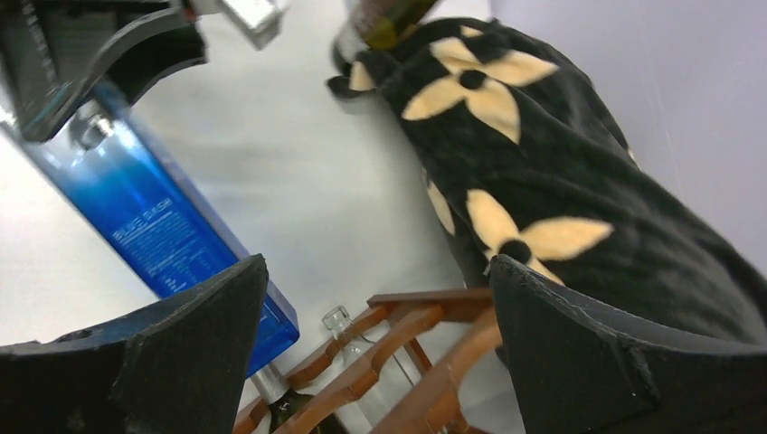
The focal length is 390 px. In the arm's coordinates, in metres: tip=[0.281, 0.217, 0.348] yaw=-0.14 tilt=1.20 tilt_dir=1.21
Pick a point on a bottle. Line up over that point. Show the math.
Bottle: pixel (283, 400)
Where the gripper would land: (227, 300)
Error right in the image ~ 0.056 m
Error up in the image ~ -0.100 m
Image right, in the arm's axes = (cos(yaw), sin(yaw)) = (cos(-0.14), sin(-0.14)) = (0.990, -0.140)
Image up, in the arm's axes = (-sin(yaw), cos(yaw)) = (0.140, 0.990)
Move = error right * image right + error up * image up = 0.056 * (0.990, -0.140) + (-0.100) * (0.140, 0.990) = (0.041, -0.107) m
New position = tip + move = (0.281, 0.217) + (0.041, -0.107) = (0.322, 0.110) m
Distance to move = sqrt(0.041**2 + (-0.107)**2) = 0.115 m
Lined up before moving (within 0.02 m)? 0.115 >= 0.02, so no
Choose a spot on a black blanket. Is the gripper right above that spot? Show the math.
Black blanket: pixel (547, 199)
Where the gripper would land: (227, 300)
Error right in the image ~ 0.248 m
Error up in the image ~ 0.092 m
Image right, in the arm's axes = (cos(yaw), sin(yaw)) = (cos(-0.14), sin(-0.14)) = (0.990, -0.140)
Image up, in the arm's axes = (-sin(yaw), cos(yaw)) = (0.140, 0.990)
Move = error right * image right + error up * image up = 0.248 * (0.990, -0.140) + 0.092 * (0.140, 0.990) = (0.258, 0.056) m
New position = tip + move = (0.281, 0.217) + (0.258, 0.056) = (0.539, 0.273) m
Distance to move = sqrt(0.258**2 + 0.056**2) = 0.264 m
Lined up (within 0.02 m)? 0.264 >= 0.02, so no
